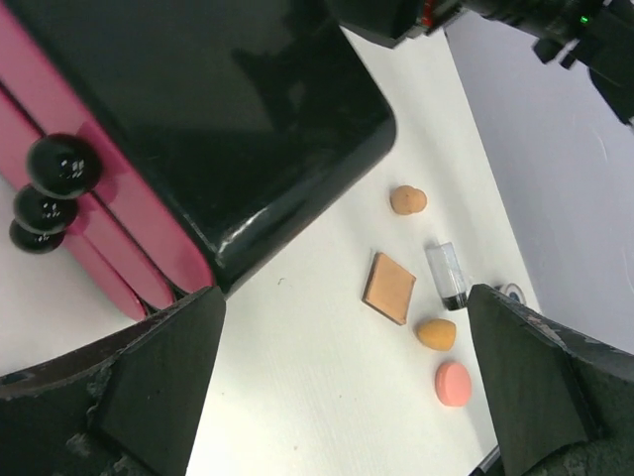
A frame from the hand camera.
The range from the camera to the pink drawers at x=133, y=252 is 25.4cm.
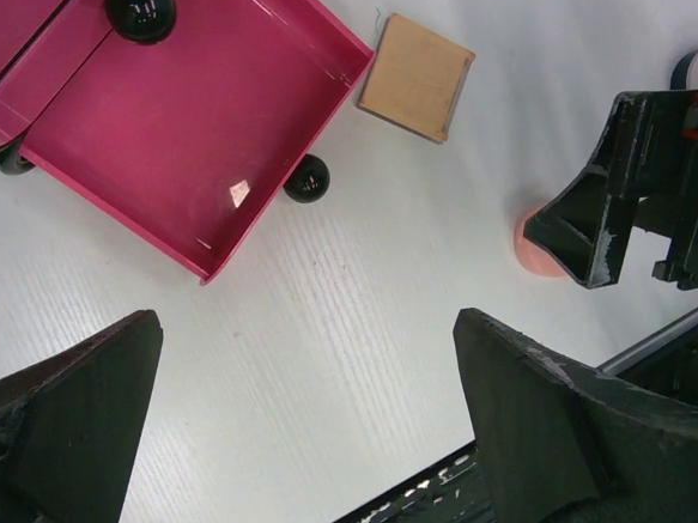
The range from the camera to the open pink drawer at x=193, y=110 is 31.0cm.
